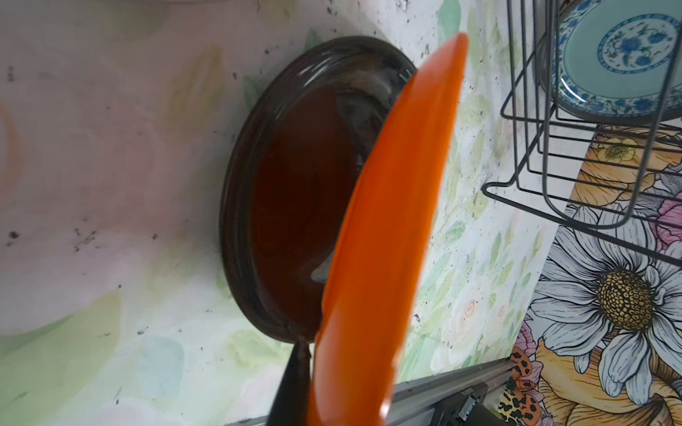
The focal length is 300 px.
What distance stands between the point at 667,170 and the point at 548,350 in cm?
41.2

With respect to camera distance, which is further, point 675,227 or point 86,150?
point 675,227

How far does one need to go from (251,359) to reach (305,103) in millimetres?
130

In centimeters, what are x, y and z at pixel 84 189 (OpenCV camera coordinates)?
(-8.4, -0.7, 9.4)

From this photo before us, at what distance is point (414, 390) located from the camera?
1.173ft

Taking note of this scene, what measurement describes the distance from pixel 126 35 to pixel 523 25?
32.5 centimetres

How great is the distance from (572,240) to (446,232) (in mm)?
583

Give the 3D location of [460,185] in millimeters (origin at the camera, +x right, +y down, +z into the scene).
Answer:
(109, -25, 286)

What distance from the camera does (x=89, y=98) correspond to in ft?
0.285

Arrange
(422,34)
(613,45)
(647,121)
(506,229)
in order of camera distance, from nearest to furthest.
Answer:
(422,34)
(613,45)
(647,121)
(506,229)

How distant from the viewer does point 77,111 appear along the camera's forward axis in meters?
0.086

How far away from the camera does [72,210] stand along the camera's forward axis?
93 mm

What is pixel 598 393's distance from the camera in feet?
2.116

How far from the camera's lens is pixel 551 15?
0.282 meters

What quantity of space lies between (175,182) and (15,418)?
0.292ft

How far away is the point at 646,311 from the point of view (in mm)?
624

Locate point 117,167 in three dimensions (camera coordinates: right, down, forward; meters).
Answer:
(-0.076, -0.015, 0.098)

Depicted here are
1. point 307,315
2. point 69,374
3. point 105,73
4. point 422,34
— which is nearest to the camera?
point 105,73

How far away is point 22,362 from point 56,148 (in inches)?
2.65

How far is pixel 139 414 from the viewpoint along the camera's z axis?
132mm

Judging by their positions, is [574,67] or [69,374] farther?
[574,67]

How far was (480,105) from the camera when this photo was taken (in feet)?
0.881

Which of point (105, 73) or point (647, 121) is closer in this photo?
point (105, 73)
